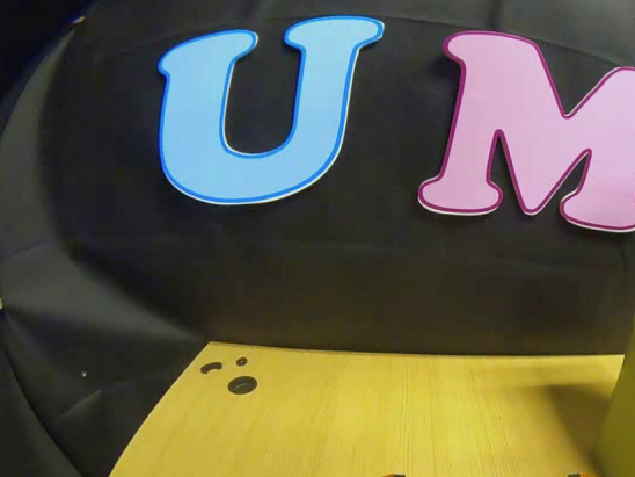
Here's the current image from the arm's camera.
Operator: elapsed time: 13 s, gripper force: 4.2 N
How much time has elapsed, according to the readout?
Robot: The elapsed time is 13 s.
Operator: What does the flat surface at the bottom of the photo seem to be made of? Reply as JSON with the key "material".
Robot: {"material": "wood"}
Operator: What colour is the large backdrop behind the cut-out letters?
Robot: The backdrop is black.
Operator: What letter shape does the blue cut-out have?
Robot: The letter U
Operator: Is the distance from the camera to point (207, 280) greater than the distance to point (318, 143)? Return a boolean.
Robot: true
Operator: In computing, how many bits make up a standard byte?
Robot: Eight bits
